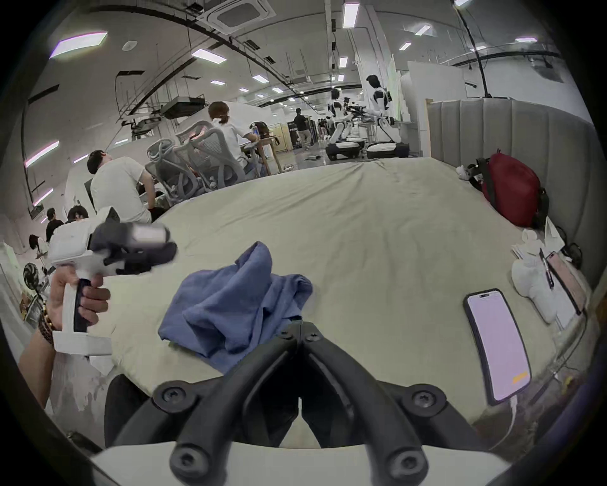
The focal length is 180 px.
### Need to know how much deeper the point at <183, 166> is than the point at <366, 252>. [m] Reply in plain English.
Around 1.082 metres deeper.

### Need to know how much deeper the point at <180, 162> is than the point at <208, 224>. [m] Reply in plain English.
Around 0.738 metres deeper.

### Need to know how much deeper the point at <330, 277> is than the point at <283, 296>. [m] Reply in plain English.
Around 0.045 metres deeper.

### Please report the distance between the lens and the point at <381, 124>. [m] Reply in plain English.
Estimated at 2.289 metres.

